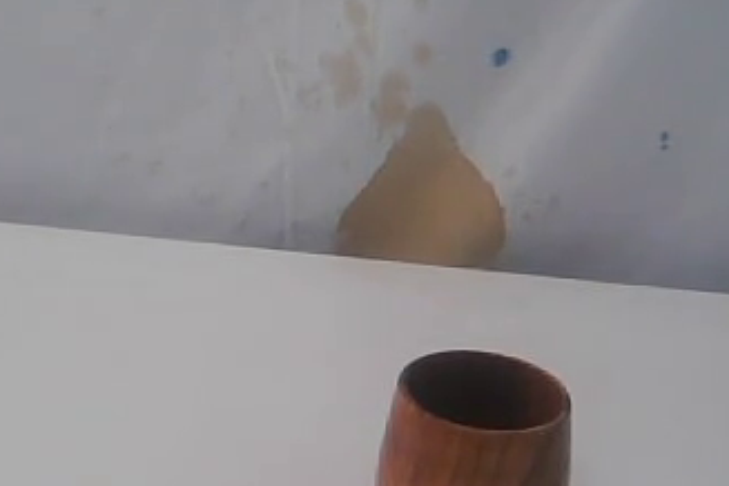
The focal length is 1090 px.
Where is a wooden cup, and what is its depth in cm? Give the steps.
Location: (471, 480)
Opposite edges: (381, 460), (567, 481)
Size in the image = √((567 - 381)² + (481 - 460)²) = 187 px
Actual size ≈ 7.0 cm
Distance = focal length × actual size / size in the image = 1090 × 7.0 / 187 = 40.8 cm
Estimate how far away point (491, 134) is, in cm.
73.8
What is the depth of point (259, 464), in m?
0.507
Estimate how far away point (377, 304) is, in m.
0.686
